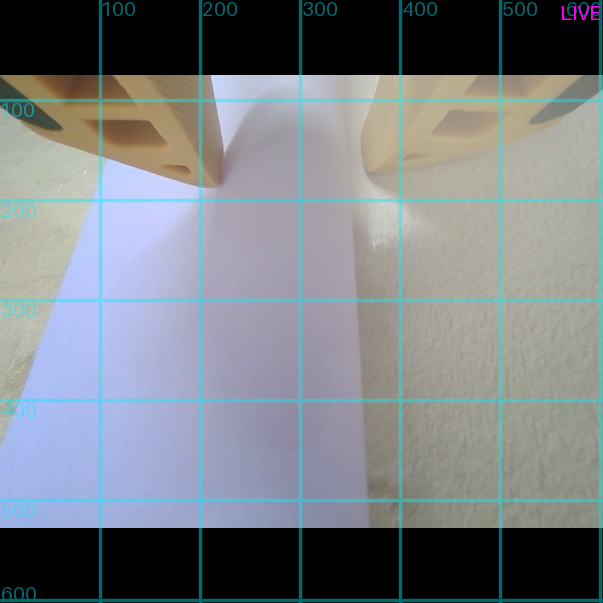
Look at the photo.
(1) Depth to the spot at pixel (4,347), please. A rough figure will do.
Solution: That's 0.09 m.
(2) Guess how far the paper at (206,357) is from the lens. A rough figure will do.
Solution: Depth: 0.07 m.
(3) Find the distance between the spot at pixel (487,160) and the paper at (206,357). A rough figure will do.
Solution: My estimate is 0.07 m.
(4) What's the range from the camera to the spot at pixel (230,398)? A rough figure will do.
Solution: 0.06 m.
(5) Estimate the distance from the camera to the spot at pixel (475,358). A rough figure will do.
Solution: Looks like 0.05 m.
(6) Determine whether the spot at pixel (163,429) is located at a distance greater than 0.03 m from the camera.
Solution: yes
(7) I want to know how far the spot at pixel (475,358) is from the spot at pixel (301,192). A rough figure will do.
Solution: Around 0.05 m.
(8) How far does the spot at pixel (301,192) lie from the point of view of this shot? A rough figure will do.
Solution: Around 0.08 m.
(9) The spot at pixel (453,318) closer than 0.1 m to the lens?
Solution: yes
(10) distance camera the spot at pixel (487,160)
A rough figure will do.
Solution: Estimated at 0.07 m.
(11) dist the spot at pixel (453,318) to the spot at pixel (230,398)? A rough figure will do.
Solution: About 0.04 m, straight-line.
